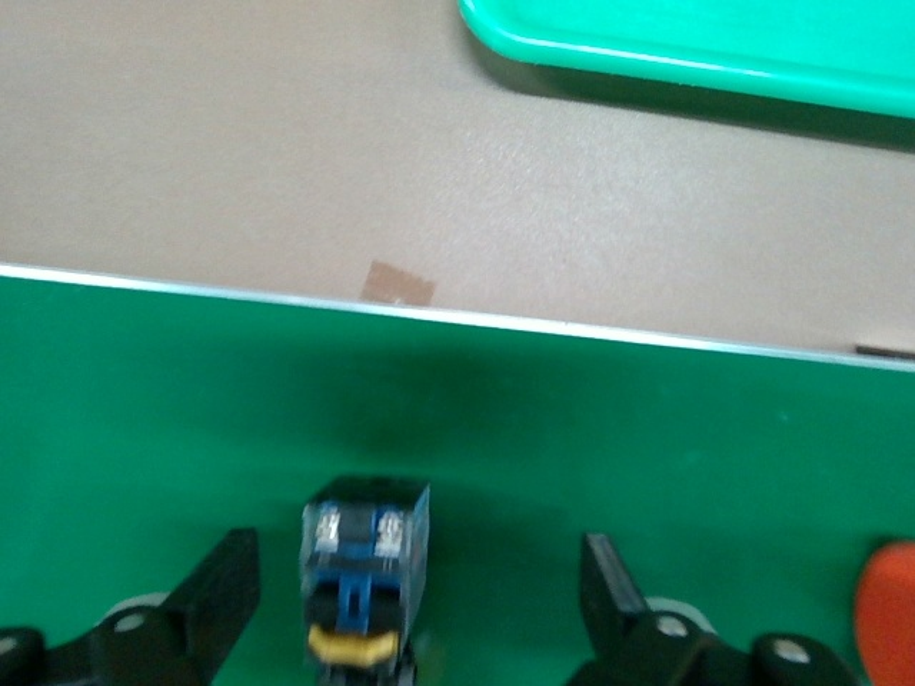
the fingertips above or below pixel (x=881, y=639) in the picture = Above.
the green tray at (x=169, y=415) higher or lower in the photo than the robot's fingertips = Higher.
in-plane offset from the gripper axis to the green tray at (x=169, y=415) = 8.2 cm left and 3.6 cm up.
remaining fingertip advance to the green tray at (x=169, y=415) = 1.7 cm.
